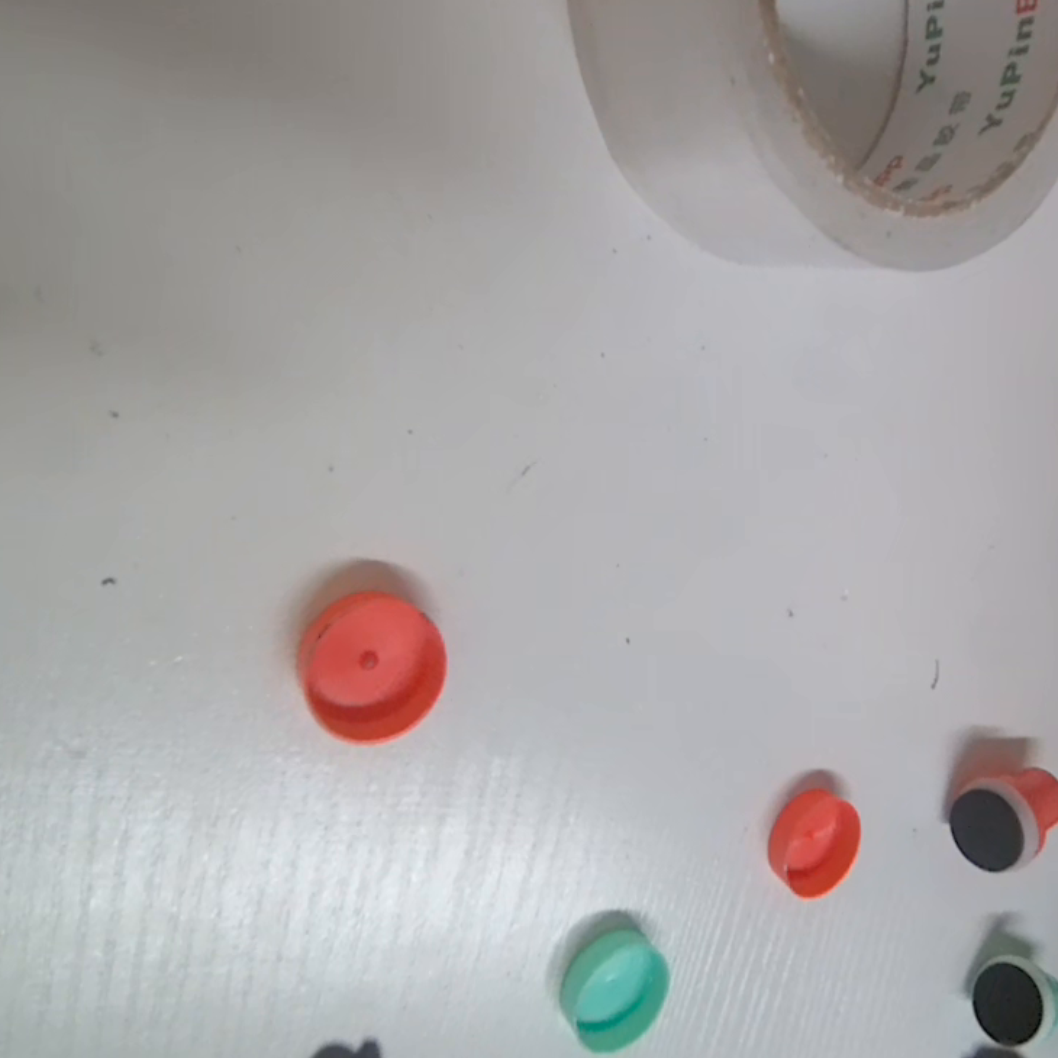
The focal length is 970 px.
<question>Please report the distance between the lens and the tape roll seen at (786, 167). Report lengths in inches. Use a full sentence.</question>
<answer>The tape roll seen at (786, 167) lies at roughly 6.3 in from the camera.</answer>
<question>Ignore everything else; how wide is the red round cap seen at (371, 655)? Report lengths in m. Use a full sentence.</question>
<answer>The real width of the red round cap seen at (371, 655) is roughly 0.026 m.</answer>
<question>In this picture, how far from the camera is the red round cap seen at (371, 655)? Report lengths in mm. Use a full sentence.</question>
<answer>In camera coordinates, the red round cap seen at (371, 655) has a depth of 183 mm.</answer>
